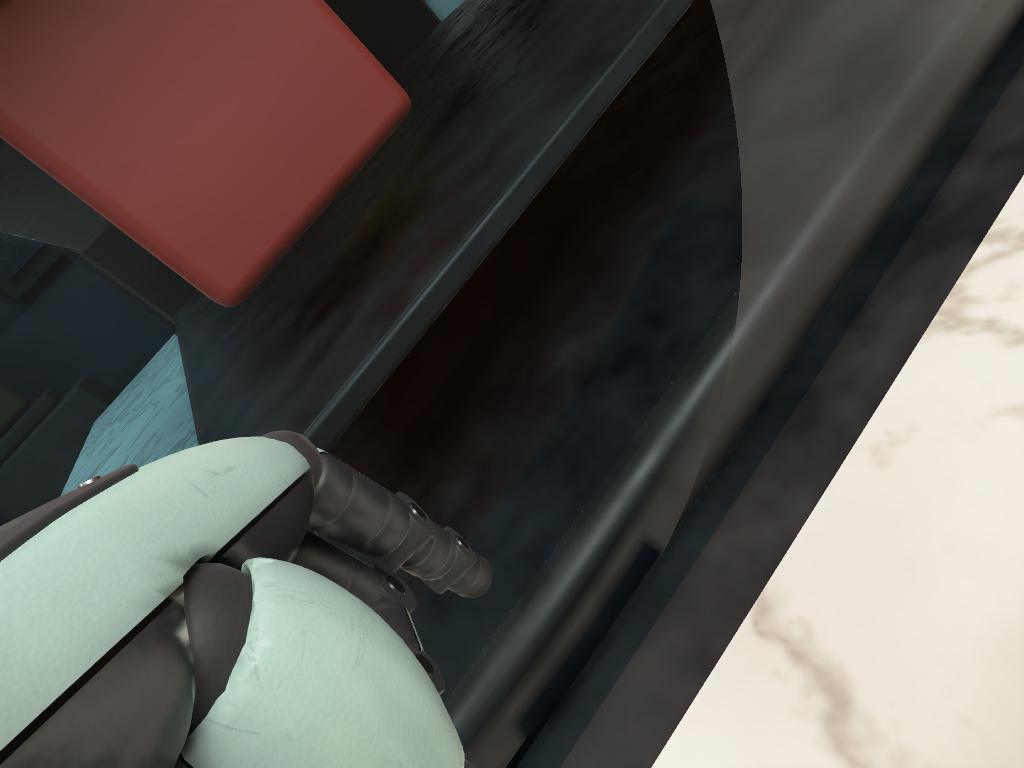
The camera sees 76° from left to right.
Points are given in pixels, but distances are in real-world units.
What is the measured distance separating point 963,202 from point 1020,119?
45 mm

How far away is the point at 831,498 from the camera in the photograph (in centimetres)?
21.1

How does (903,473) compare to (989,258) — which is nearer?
(903,473)

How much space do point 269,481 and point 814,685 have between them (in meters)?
0.161

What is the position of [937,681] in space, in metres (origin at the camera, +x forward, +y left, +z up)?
(0.160, -0.105, -0.073)

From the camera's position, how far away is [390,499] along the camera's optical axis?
0.457 ft

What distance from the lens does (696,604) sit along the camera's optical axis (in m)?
0.220

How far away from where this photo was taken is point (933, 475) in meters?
0.193

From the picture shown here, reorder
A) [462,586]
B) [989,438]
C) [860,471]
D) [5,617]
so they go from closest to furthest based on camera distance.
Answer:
1. [5,617]
2. [462,586]
3. [989,438]
4. [860,471]

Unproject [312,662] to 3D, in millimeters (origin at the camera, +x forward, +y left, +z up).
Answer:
(70, 22, -30)

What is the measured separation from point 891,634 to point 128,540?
0.604ft

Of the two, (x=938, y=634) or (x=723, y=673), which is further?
(x=723, y=673)

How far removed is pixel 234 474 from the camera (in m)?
0.090

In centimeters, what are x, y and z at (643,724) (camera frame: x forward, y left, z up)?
(20.6, -4.2, -10.8)

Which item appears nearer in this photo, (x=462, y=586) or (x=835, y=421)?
(x=462, y=586)

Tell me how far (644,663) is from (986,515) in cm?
11.1

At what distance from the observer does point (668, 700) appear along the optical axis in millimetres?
205

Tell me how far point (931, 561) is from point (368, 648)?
0.169m

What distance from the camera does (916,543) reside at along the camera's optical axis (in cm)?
18.4

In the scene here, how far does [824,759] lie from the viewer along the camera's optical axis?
16.6 centimetres

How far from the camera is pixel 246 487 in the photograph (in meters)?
0.090

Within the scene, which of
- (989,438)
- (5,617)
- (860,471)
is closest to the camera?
(5,617)

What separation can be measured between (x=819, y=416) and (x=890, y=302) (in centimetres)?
5.4
